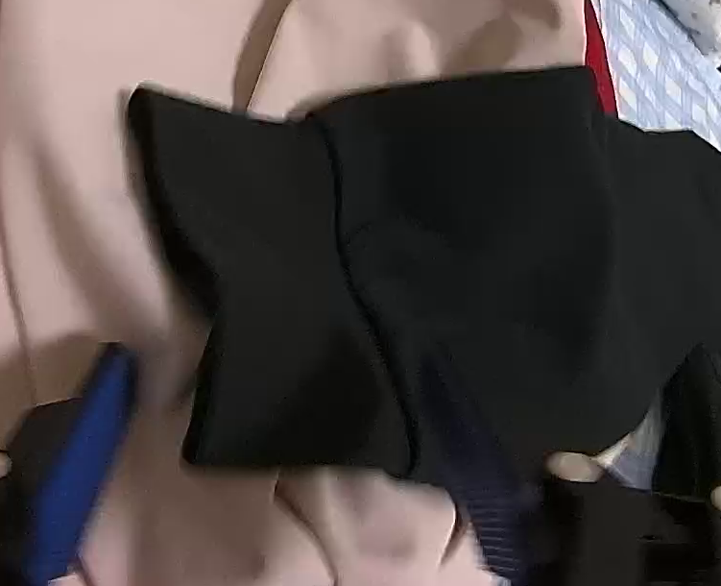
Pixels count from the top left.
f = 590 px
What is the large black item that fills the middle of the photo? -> A piece of black fabric or clothing
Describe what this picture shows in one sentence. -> A gripper with blue-lined fingers is at a piece of black fabric, with pale pink material behind it and a checked cloth in the top right corner.
Say how much deeper point [510, 32] sits than point [26, 191]. Measure in inches. No need to be exact. -> Point [510, 32] is farther from the camera than point [26, 191] by 2 inches.
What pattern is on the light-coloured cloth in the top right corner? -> It has a blue and white checked pattern.
What distance separates point [510, 32] from the spot near [267, 264] (inches)? No need to be exact. -> The distance separating point [510, 32] and the spot near [267, 264] is roughly 4 inches.
